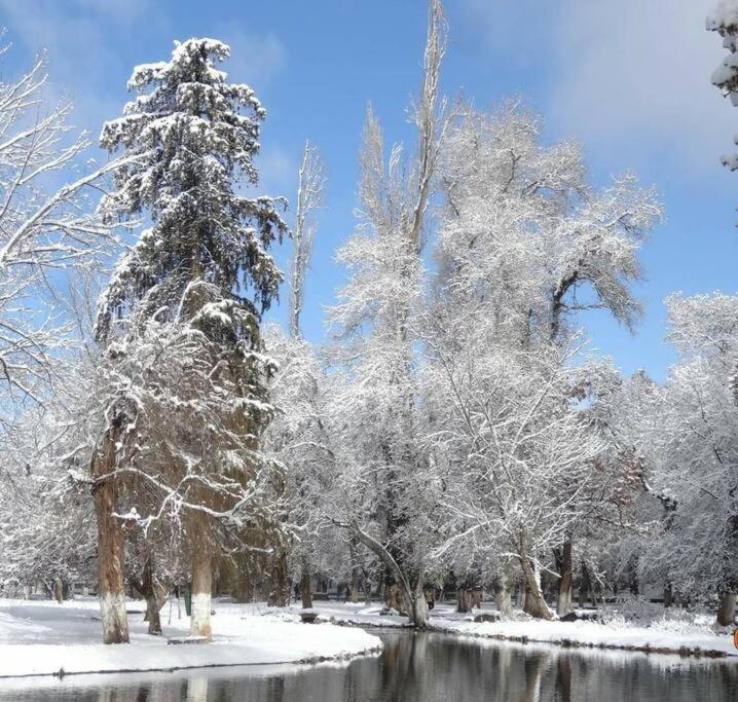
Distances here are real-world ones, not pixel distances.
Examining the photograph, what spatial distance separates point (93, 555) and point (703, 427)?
911 inches

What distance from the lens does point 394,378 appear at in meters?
38.9

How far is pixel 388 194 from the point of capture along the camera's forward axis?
42.9 meters

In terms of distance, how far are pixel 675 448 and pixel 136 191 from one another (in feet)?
75.9

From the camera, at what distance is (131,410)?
69.4 ft

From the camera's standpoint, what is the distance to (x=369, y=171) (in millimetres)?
43219

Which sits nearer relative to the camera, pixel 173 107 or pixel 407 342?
pixel 173 107

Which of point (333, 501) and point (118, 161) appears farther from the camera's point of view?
point (333, 501)

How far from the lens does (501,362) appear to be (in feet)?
118

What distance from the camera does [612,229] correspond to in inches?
1464

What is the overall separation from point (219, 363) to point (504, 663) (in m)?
11.3

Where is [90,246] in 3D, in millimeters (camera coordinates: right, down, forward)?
(-4203, -1585, 13312)

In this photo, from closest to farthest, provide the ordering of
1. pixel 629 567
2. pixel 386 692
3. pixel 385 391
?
1. pixel 386 692
2. pixel 385 391
3. pixel 629 567

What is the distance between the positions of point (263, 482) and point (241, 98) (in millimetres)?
10940

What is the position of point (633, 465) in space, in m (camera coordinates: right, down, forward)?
(12.31, 5.31, 40.97)

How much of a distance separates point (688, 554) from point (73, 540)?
2175 cm

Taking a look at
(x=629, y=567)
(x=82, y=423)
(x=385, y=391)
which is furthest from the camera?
(x=629, y=567)

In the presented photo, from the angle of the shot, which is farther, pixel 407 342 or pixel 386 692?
pixel 407 342

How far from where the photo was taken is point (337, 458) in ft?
129

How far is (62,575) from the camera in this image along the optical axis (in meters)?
44.8

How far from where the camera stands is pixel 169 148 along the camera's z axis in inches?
951

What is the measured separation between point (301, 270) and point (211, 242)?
2066 cm

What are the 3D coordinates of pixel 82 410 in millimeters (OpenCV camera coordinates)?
(-6923, 1442, 21297)
